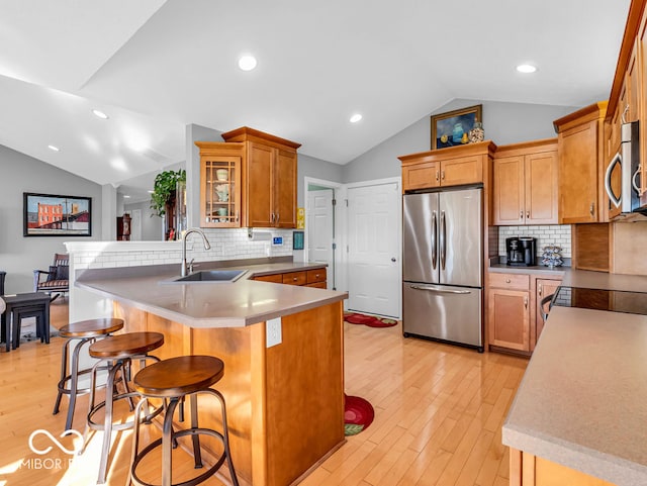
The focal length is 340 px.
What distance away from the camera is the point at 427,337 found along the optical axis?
3947mm

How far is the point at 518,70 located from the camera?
10.1 ft

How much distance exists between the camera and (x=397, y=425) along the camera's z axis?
222cm

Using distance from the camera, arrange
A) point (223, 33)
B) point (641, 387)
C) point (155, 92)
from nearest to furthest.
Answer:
point (641, 387), point (223, 33), point (155, 92)

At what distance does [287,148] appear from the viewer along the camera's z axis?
407 cm

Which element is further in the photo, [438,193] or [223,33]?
[438,193]

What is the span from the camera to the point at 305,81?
3.36 meters

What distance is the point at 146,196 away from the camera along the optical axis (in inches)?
338

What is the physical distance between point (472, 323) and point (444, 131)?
2.40 m

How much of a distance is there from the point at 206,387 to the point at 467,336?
303 cm

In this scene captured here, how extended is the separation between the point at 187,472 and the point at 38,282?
230 inches

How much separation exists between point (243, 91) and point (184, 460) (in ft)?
9.78

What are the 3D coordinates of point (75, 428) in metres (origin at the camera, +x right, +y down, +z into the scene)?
(-1.58, 1.18, 2.19)

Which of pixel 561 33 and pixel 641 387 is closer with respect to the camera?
pixel 641 387

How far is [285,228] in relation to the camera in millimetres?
4246

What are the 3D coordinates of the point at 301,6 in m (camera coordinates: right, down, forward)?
(-0.16, -1.71, 2.50)

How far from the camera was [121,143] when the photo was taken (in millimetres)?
4715

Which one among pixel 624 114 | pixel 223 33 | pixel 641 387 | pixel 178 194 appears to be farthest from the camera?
pixel 178 194

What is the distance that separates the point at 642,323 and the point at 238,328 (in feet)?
5.36

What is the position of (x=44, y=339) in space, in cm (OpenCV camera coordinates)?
(-317, 110, 392)

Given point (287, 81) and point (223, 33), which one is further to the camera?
point (287, 81)

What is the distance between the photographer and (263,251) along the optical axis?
170 inches

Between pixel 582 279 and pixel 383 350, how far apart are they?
191cm
